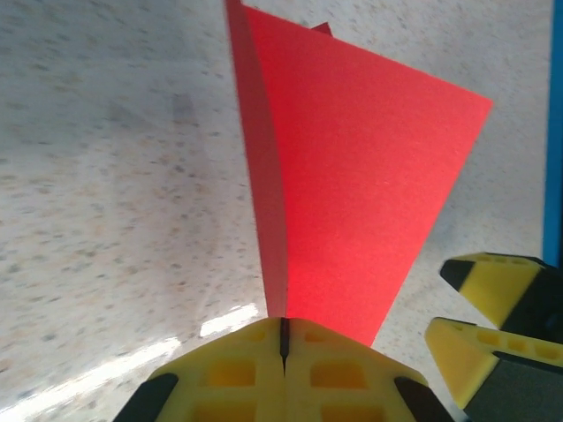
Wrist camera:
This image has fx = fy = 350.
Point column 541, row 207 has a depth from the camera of 46.5 centimeters.
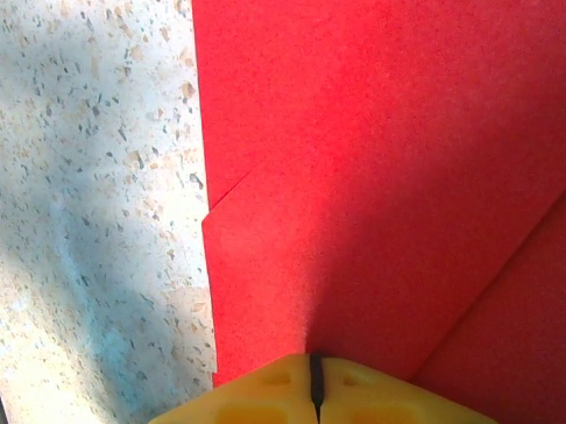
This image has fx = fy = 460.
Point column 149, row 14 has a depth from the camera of 9.6 centimeters.
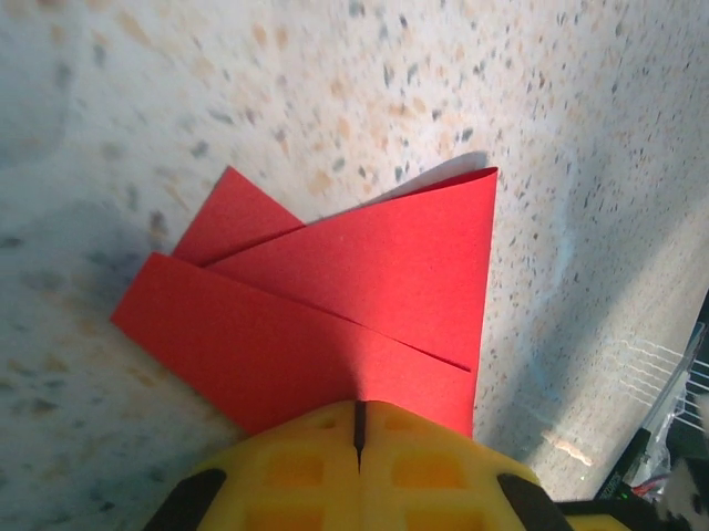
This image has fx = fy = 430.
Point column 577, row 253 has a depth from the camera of 15.8 centimeters.
